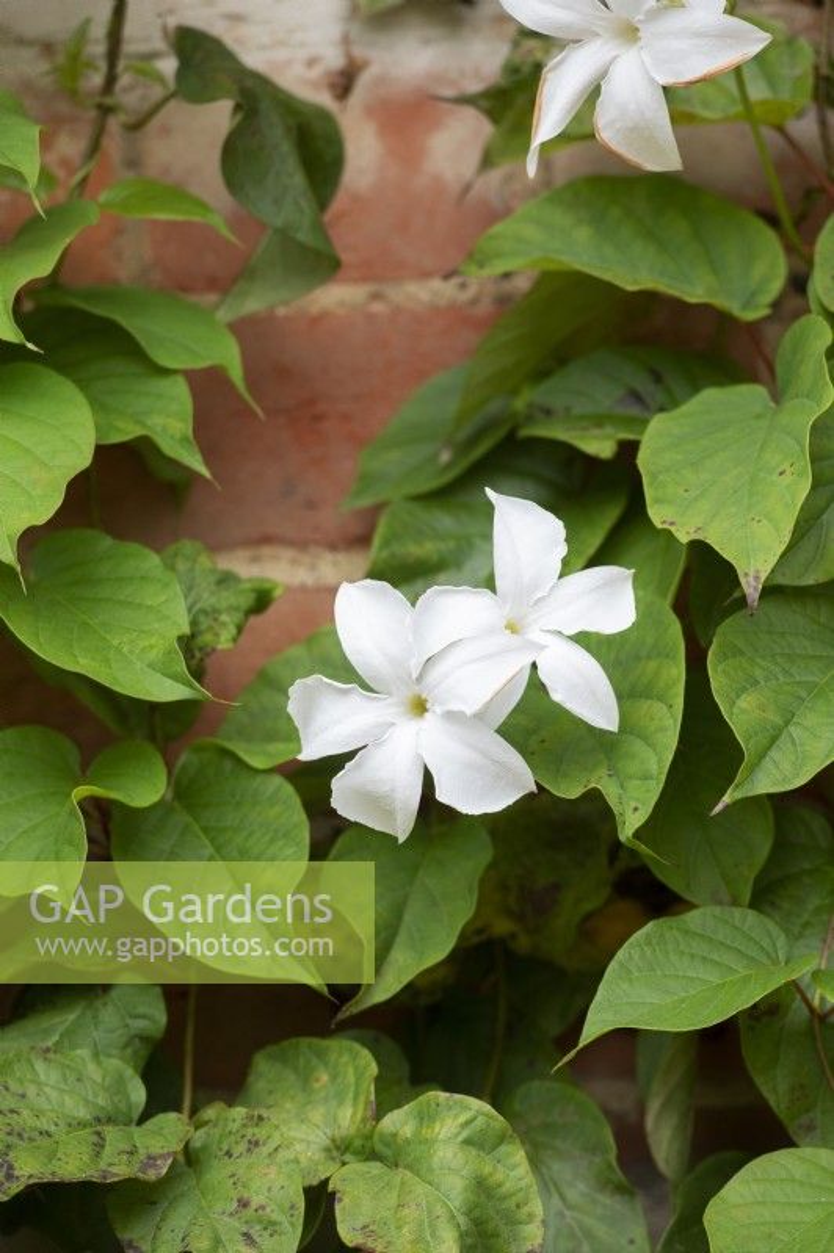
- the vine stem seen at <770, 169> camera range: 583 millimeters
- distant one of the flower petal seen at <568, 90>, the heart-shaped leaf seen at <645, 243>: The heart-shaped leaf
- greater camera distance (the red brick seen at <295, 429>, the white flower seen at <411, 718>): The red brick
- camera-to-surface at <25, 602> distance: 526 millimeters
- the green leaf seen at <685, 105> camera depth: 591 millimeters
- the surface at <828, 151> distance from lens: 616 millimeters
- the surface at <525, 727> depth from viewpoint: 525 millimeters
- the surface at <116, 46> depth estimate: 610 millimeters
